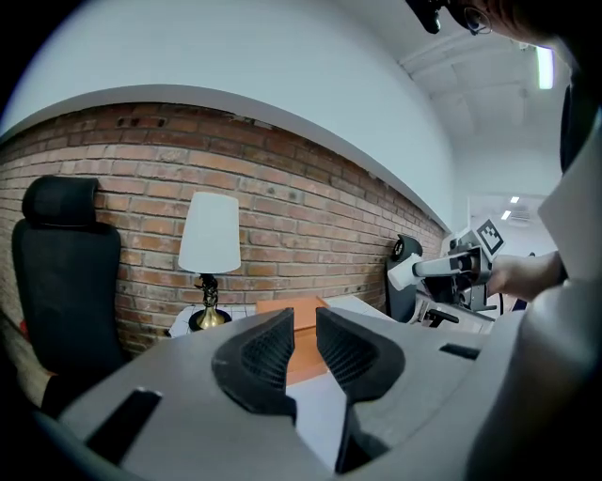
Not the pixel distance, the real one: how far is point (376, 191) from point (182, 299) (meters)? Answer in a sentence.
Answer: The estimated distance from point (182, 299) to point (376, 191) is 1.067 metres.
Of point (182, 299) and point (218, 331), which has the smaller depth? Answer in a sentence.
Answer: The nearer to the camera, of point (182, 299) and point (218, 331), is point (218, 331).
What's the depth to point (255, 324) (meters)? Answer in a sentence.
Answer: Point (255, 324) is at a depth of 0.079 metres.
